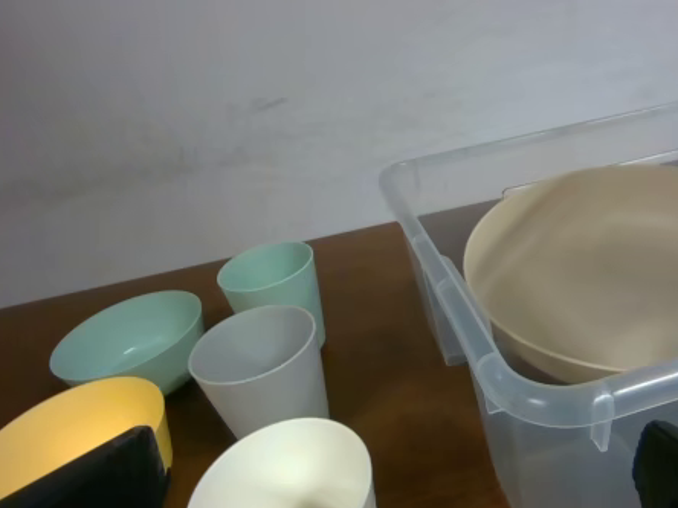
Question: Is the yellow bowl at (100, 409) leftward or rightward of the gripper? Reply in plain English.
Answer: In the photo, the yellow bowl at (100, 409) is found to the left of the gripper.

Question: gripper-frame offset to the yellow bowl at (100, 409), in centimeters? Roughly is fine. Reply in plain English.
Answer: Measured from the fingertips in the tool frame, the yellow bowl at (100, 409) lies 21cm to the left, 16cm down and 19cm forward.

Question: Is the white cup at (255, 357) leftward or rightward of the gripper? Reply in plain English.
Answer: In the photo, the white cup at (255, 357) is found to the left of the gripper.

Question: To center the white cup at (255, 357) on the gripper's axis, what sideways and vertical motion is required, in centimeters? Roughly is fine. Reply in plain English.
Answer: To center the white cup at (255, 357) on the tool axis, the gripper moves 10cm to the left and 12cm down.

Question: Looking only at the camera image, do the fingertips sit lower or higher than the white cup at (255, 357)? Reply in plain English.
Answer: In the camera image, the fingertips appear lower than the white cup at (255, 357).

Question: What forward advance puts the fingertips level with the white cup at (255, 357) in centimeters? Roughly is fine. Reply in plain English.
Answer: Measured along the approach axis, the fingertips are short of the white cup at (255, 357) by 20cm.

